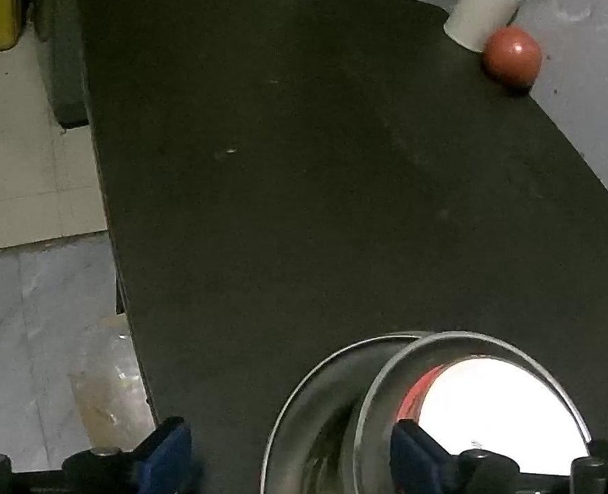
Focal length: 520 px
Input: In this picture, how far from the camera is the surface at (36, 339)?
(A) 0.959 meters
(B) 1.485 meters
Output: A
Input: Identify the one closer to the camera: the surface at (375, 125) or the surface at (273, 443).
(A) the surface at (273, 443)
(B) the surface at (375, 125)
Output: A
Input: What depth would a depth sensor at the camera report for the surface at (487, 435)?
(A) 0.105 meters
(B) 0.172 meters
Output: B
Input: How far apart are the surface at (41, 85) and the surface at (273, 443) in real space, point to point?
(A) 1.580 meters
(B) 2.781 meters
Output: A
